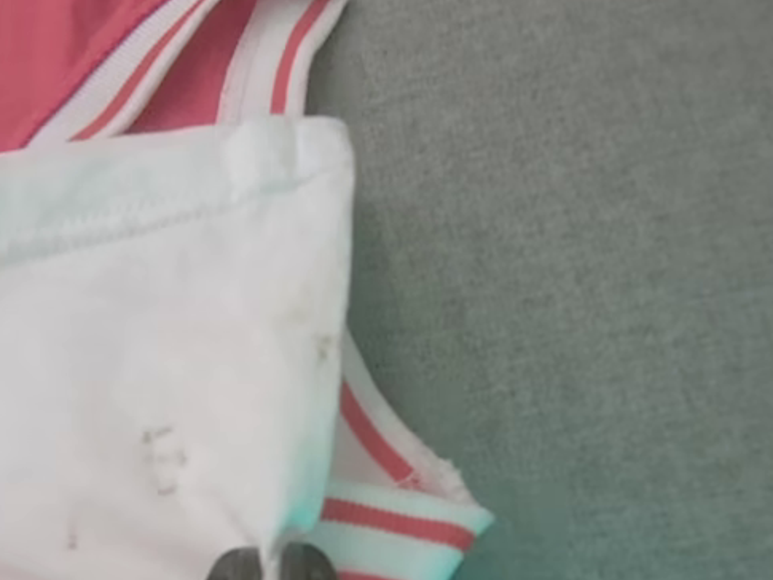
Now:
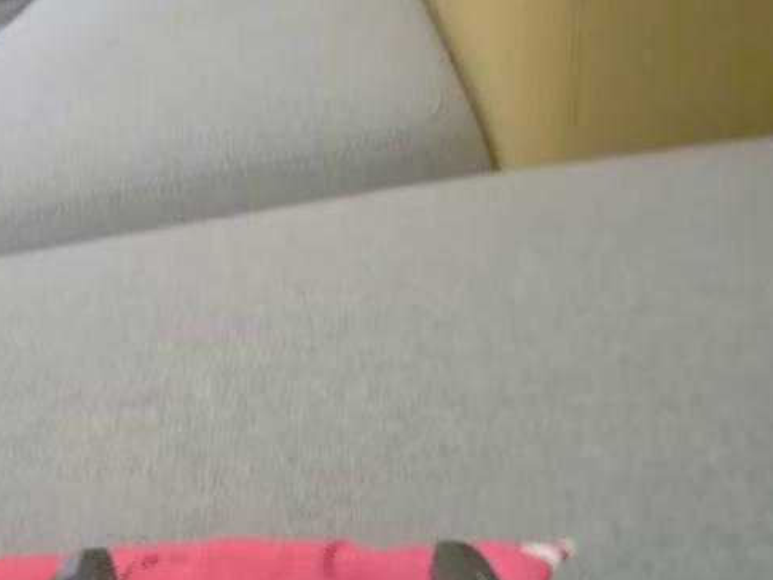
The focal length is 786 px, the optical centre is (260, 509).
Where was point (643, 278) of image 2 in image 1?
out of view
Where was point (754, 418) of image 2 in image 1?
out of view
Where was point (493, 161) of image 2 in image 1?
out of view
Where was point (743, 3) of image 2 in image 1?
out of view
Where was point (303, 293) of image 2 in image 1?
out of view
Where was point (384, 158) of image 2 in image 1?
out of view
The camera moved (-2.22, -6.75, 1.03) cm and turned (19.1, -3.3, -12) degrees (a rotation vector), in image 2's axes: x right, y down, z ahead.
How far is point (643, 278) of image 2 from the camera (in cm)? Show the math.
Same point in image 1: out of view, so can't triangulate
Estimated depth ≈ 28.4 cm
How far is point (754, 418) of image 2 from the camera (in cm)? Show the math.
Same point in image 1: out of view, so can't triangulate
Estimated depth ≈ 22.5 cm
